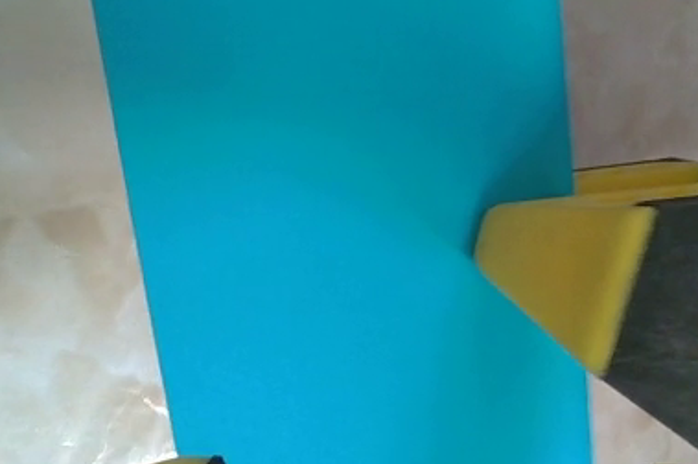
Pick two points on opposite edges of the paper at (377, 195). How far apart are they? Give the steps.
Physical span ≈ 9.8 cm
Edges: (136, 231), (570, 168)
Span in pixels = √((570 − 136)² + (231 − 168)²) = 439 px
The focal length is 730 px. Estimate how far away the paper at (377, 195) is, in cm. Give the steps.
Distance from the camera = focal length × physical span ÷ span in pixels = 730 × 9.8 ÷ 439 = 16.3 cm
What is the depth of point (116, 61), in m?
0.128
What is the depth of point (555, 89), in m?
0.172
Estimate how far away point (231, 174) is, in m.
0.145
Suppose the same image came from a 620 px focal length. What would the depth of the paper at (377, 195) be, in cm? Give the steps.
Distance from the camera = focal length × physical span ÷ span in pixels = 620 × 9.8 ÷ 439 = 13.8 cm
